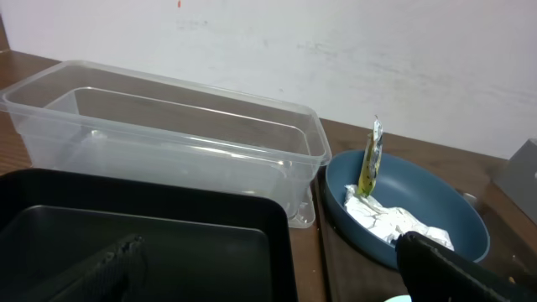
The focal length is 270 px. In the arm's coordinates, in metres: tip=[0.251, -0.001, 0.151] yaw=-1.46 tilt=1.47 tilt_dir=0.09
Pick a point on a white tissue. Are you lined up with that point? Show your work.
White tissue: pixel (388, 221)
Going straight down, the gripper lands: below the picture
Offset right in the picture ≈ 0.176 m
Offset up in the picture ≈ 0.167 m
Picture right, in the arm's axes = (cos(yaw), sin(yaw)) = (cos(-1.46), sin(-1.46)) = (0.111, -0.994)
Picture up, in the arm's axes = (-sin(yaw), cos(yaw)) = (0.994, 0.111)
Move = offset right × picture right + offset up × picture up = 0.176 × (0.111, -0.994) + 0.167 × (0.994, 0.111) = (0.186, -0.156) m
Target = tip + move = (0.251, -0.001) + (0.186, -0.156) = (0.437, -0.157) m
Distance to move = √(0.186² + (-0.156)²) = 0.243 m
Lined up (within 0.02 m)? 0.243 ≥ 0.02, so no
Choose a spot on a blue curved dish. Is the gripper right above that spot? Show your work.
Blue curved dish: pixel (409, 189)
Going straight down, the gripper lands: below the picture
Offset right in the picture ≈ 0.249 m
Offset up in the picture ≈ 0.256 m
Picture right, in the arm's axes = (cos(yaw), sin(yaw)) = (cos(-1.46), sin(-1.46)) = (0.111, -0.994)
Picture up, in the arm's axes = (-sin(yaw), cos(yaw)) = (0.994, 0.111)
Move = offset right × picture right + offset up × picture up = 0.249 × (0.111, -0.994) + 0.256 × (0.994, 0.111) = (0.282, -0.219) m
Target = tip + move = (0.251, -0.001) + (0.282, -0.219) = (0.533, -0.220) m
Distance to move = √(0.282² + (-0.219)²) = 0.357 m
Lined up (within 0.02 m)? 0.357 ≥ 0.02, so no
